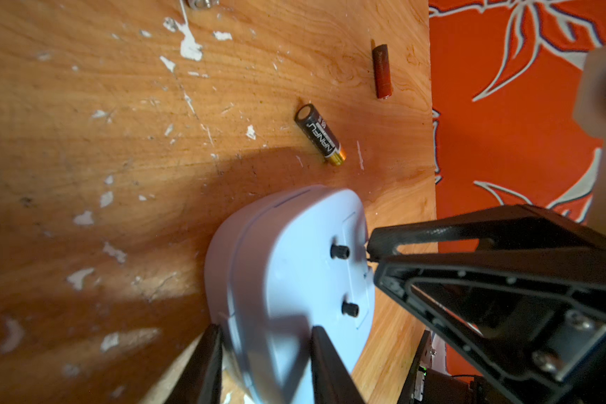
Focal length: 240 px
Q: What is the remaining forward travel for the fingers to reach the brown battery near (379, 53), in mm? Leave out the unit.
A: 223
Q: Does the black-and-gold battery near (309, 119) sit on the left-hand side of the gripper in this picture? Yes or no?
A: no
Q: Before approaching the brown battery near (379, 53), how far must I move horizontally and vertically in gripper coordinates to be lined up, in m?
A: right by 0.111, up by 0.108
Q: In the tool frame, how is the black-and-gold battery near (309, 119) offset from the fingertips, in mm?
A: right by 23, up by 66, forward by 89
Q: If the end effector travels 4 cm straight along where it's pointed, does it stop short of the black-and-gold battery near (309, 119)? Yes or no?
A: yes
